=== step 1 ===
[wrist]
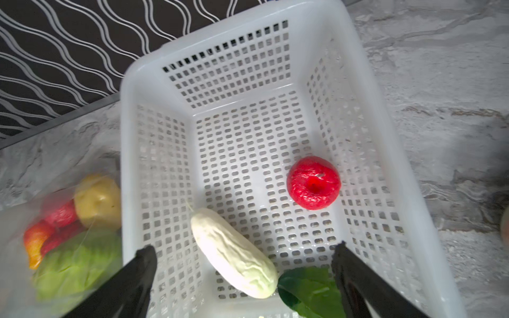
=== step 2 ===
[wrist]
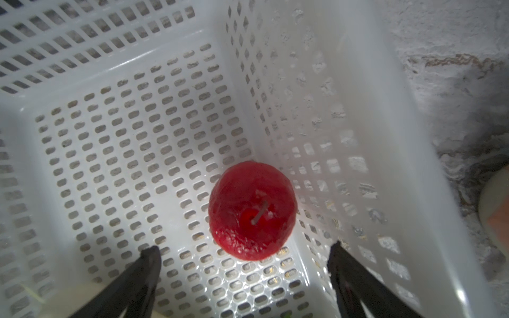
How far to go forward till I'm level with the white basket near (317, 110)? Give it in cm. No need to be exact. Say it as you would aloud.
two centimetres
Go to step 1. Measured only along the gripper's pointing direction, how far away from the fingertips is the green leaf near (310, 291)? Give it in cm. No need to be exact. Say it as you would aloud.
six centimetres
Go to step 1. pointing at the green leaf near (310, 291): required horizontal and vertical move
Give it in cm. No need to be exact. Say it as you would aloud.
right: eight centimetres, down: fourteen centimetres
